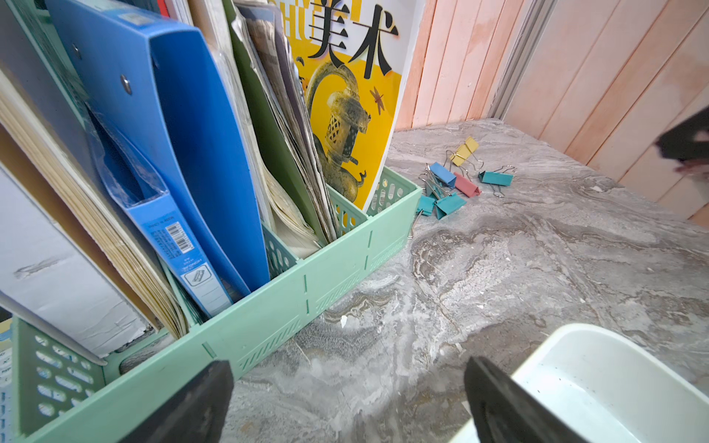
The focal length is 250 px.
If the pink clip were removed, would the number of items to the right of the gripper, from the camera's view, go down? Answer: yes
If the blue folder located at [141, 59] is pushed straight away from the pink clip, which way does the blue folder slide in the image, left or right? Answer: left
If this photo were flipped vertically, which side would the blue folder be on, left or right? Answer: left
